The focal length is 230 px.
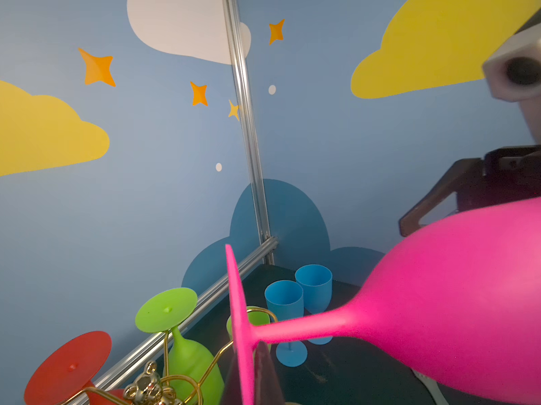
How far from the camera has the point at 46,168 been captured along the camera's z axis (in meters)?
0.362

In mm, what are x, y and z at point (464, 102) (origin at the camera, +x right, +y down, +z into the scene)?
(399, -191, 543)

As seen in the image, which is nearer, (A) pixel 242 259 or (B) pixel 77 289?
(B) pixel 77 289

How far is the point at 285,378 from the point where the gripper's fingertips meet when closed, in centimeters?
48.9

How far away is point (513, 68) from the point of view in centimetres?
18.1

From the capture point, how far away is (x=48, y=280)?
0.361 meters

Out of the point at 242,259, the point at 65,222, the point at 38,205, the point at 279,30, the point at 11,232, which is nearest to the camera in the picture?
the point at 11,232

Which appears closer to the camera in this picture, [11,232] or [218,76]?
[11,232]

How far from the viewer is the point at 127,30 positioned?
47.8 cm

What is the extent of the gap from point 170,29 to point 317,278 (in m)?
0.664

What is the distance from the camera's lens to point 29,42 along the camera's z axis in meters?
0.350

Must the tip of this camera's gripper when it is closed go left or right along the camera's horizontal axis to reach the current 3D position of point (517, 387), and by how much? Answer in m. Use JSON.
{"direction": "right", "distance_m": 0.089}

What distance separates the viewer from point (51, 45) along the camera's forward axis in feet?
1.222

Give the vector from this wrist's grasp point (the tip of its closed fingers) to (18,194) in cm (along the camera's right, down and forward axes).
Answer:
(-39.9, -7.3, 24.4)

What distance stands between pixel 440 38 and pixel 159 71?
60.1 cm

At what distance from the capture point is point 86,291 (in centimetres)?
41.0

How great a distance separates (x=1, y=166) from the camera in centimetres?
31.7

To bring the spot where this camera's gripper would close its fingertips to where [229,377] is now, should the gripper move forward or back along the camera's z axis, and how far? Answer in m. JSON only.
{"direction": "back", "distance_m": 0.018}

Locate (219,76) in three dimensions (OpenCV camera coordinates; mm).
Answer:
(-158, -346, 704)

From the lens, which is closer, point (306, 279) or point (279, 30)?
point (306, 279)

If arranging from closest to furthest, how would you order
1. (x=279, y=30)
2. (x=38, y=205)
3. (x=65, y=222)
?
1. (x=38, y=205)
2. (x=65, y=222)
3. (x=279, y=30)

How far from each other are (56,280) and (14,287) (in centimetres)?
5.4

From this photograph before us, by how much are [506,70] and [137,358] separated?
0.673 meters

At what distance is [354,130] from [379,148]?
0.080 meters

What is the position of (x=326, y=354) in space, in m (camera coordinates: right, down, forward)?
(0.129, 0.334, 0.520)

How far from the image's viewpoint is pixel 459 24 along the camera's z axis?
0.518 metres

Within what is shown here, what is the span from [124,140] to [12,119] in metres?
0.168
